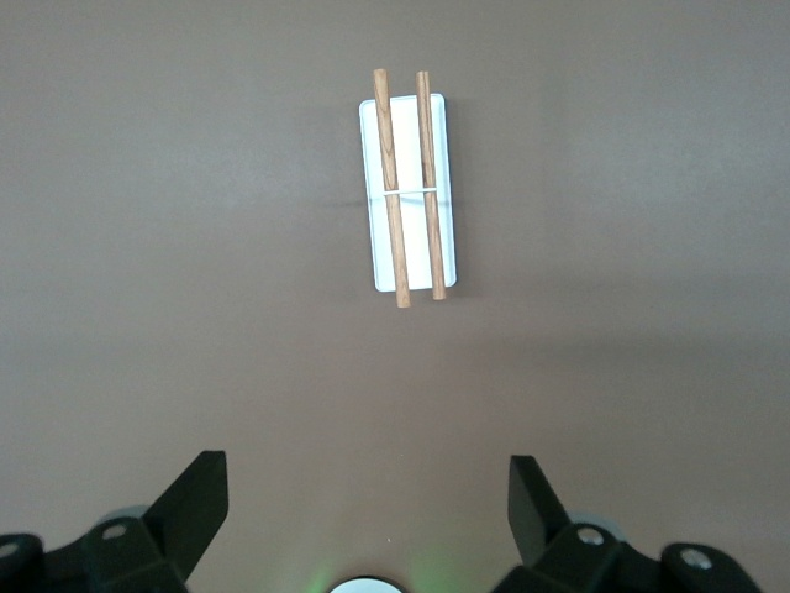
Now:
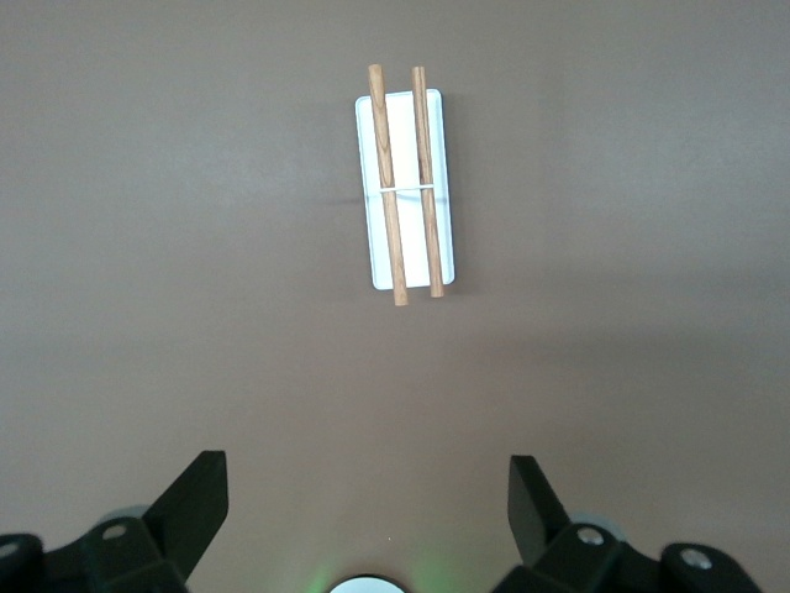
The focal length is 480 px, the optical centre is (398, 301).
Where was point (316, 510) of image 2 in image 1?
[317, 511]
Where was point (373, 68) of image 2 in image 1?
[378, 73]
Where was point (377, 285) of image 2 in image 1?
[379, 287]
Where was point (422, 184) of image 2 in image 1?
[425, 187]
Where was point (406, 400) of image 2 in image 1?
[407, 402]
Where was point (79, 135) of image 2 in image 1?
[85, 136]
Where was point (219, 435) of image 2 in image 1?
[219, 435]
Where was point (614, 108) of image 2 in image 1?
[615, 113]
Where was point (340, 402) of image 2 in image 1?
[341, 403]
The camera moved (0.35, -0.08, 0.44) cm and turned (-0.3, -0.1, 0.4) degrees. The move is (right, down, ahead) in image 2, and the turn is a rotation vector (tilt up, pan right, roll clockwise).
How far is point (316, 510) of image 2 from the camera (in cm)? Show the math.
Match in image 1: (317, 511)
Lens distortion: small
Corrected for the turn = (317, 511) rotated by (0.3, 0.1, -0.4) degrees = (319, 509)
Shift in x = 319 - 316 = 3 px, too small to triangulate
Estimated depth ≈ 69.5 cm
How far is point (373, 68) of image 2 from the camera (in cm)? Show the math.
Match in image 1: (378, 73)
Lens distortion: small
Corrected for the turn = (378, 73) rotated by (0.3, 0.1, -0.4) degrees = (377, 70)
Shift in x = 377 - 373 = 4 px, too small to triangulate
Estimated depth ≈ 46.6 cm
